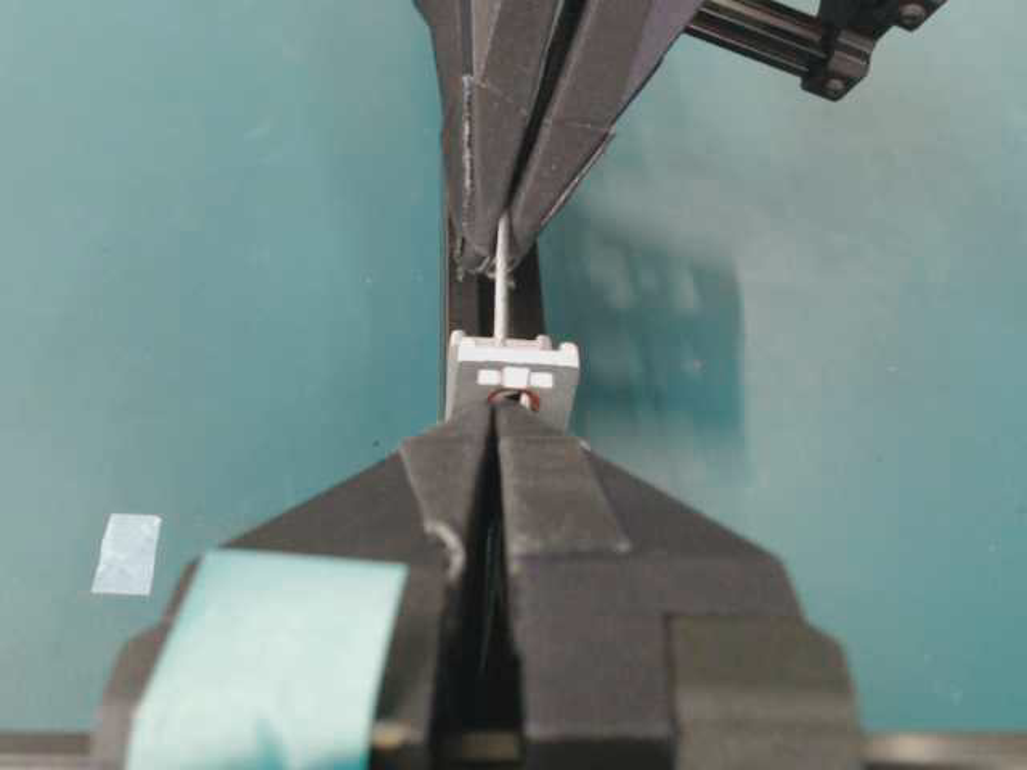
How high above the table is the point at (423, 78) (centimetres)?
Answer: 0.0
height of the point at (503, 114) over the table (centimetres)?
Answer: 7.8
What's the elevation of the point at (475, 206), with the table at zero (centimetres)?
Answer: 6.3
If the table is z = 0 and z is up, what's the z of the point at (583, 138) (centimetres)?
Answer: 7.7
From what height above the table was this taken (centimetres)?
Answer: 18.3
